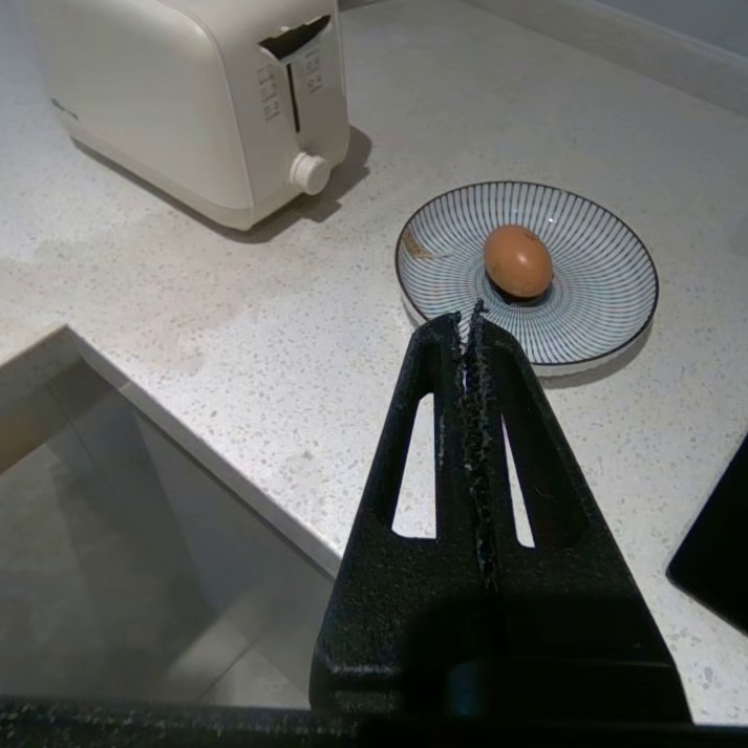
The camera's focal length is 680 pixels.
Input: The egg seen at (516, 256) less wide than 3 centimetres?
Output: No
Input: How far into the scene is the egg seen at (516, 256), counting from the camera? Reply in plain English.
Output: Maybe 45.6 centimetres.
